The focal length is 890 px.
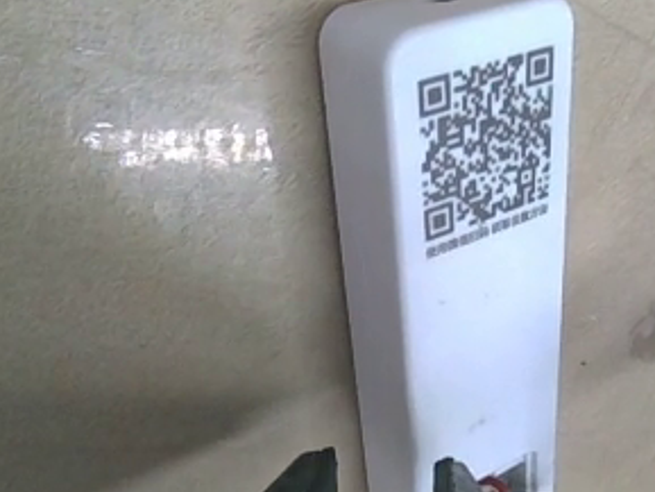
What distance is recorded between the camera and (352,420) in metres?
0.171

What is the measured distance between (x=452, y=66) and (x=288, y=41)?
1.01 inches

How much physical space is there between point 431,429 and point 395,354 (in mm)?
17

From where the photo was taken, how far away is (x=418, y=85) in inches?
4.82

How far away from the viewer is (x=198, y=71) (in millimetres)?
130

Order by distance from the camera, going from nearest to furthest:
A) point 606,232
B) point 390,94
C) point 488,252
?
point 390,94
point 488,252
point 606,232

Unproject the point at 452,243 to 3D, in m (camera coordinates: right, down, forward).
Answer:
(0.019, 0.000, 0.136)

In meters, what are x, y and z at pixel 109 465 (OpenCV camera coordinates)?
(-0.035, 0.036, 0.146)

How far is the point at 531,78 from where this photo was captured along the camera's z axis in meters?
0.132

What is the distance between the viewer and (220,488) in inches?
6.31

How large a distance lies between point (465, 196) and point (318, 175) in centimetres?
2.5

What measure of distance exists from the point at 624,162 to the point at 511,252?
0.180 ft

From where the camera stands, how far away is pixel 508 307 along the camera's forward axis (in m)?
0.148

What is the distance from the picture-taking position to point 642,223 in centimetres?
19.4

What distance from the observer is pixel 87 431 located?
142mm

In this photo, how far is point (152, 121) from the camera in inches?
5.07

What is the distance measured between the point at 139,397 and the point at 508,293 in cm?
6.3

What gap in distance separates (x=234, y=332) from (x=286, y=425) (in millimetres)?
24

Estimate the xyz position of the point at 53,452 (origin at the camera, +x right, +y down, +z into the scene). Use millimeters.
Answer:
(-42, 32, 140)

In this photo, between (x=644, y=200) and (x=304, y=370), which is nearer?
(x=304, y=370)

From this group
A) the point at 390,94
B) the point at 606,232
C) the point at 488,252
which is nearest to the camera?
the point at 390,94

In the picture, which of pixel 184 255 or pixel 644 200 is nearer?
pixel 184 255
